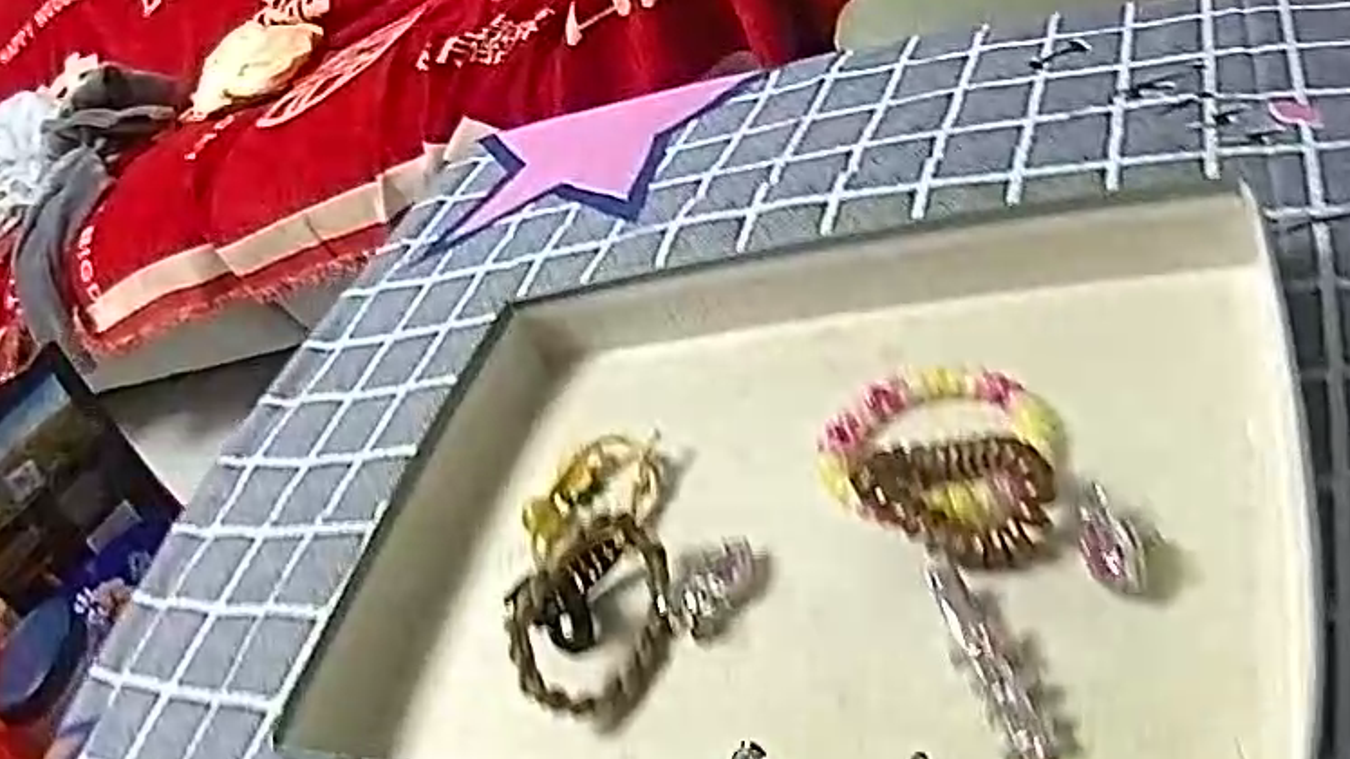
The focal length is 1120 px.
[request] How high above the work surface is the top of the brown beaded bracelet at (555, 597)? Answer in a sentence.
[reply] Its top is 2.1 cm up.
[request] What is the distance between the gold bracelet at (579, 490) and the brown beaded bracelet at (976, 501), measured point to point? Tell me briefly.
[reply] Around 14.4 cm.
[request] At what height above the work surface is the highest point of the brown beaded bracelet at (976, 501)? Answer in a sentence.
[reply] It reaches 2.2 cm.
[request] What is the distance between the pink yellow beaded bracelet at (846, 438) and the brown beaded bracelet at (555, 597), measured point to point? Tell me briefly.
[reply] Roughly 10.1 cm.
